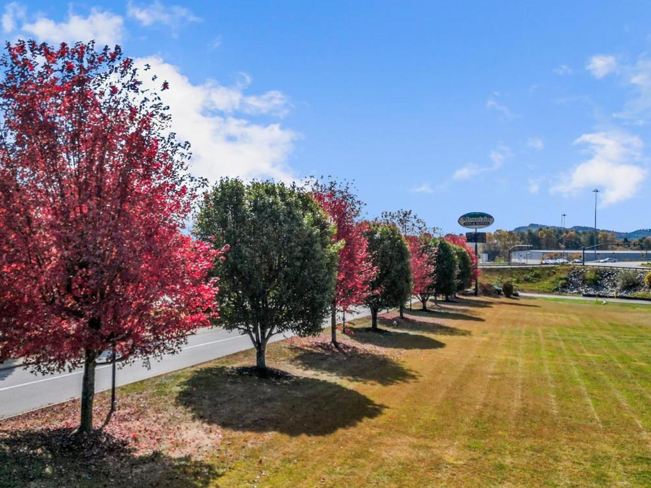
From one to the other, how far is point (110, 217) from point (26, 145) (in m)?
2.40

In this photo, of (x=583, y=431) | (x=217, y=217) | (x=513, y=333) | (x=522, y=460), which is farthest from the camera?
(x=513, y=333)

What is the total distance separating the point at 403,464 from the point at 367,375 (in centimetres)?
1069

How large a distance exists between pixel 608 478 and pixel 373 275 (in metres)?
20.9

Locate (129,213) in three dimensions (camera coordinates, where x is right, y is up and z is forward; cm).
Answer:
(-439, 69, 1116)

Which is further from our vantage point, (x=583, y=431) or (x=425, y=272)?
(x=425, y=272)

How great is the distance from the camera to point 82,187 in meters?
11.0

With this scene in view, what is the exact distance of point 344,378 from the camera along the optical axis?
74.7 ft

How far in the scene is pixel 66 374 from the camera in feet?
63.7

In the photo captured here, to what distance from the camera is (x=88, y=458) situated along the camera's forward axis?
11.3 metres

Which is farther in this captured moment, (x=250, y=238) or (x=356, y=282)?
(x=356, y=282)

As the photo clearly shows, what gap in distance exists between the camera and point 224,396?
58.4 ft

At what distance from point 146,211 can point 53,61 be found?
391 centimetres

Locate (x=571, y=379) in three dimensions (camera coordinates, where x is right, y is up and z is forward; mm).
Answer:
(11315, -6317, 25366)

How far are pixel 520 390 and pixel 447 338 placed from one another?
16207 mm

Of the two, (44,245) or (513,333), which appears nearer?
(44,245)

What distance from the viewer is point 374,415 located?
17576 millimetres

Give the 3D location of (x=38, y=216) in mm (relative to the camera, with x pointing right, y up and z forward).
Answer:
(-6167, 586, 10537)

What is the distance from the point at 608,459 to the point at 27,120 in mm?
16750

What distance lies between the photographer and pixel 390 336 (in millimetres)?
37118

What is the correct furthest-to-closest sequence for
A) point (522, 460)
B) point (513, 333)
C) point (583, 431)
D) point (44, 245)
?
1. point (513, 333)
2. point (583, 431)
3. point (522, 460)
4. point (44, 245)

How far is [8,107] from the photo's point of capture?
1054 cm

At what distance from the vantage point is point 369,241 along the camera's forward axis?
3829 cm
